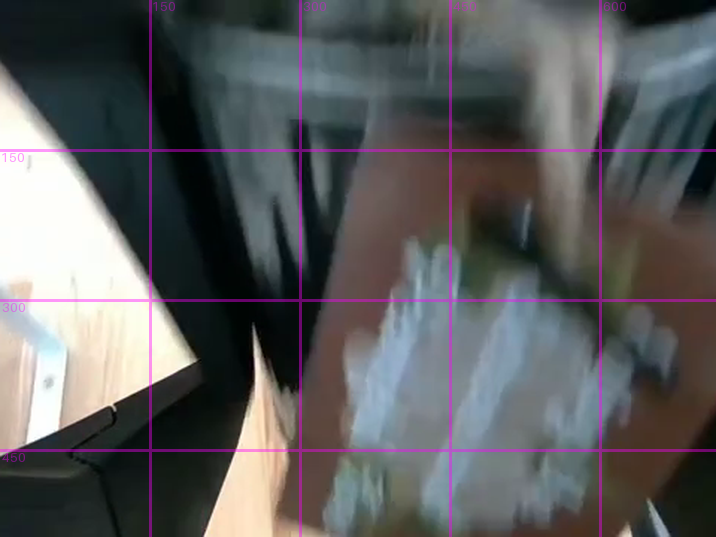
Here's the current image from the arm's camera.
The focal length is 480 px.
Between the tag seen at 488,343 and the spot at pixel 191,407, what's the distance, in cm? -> 5.1
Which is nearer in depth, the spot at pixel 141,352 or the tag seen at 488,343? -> tag seen at 488,343
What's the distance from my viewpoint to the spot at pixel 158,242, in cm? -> 6.2
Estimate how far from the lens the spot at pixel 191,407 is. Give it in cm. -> 8.1
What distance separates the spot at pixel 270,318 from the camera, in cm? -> 7.1
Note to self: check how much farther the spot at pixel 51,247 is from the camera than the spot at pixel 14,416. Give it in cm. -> 4.7
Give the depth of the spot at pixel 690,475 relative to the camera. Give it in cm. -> 7.3
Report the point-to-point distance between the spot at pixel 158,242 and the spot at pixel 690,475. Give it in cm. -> 8.6
